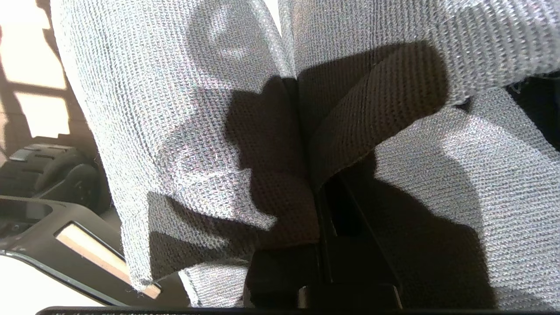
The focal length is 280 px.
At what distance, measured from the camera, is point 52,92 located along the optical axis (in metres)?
0.415

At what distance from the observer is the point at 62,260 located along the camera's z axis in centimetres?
24.4

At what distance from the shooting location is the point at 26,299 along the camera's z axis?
246 mm

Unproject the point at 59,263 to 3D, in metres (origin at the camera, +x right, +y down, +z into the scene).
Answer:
(-0.188, 0.090, 0.241)

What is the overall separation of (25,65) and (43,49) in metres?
0.039

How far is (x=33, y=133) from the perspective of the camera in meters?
0.443

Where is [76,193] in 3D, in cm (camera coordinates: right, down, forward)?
(-27.9, 4.8, 38.6)

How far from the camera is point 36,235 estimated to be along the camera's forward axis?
0.245 m

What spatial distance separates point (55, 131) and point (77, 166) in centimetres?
9.6

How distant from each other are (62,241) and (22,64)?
30.6 centimetres

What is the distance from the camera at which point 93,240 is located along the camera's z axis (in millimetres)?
281

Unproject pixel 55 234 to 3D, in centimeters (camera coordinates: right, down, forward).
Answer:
(-20.3, 6.9, 25.5)

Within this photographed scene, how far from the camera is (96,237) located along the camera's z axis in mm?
285

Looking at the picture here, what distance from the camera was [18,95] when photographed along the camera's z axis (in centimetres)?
41.8

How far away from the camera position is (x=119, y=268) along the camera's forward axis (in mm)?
283
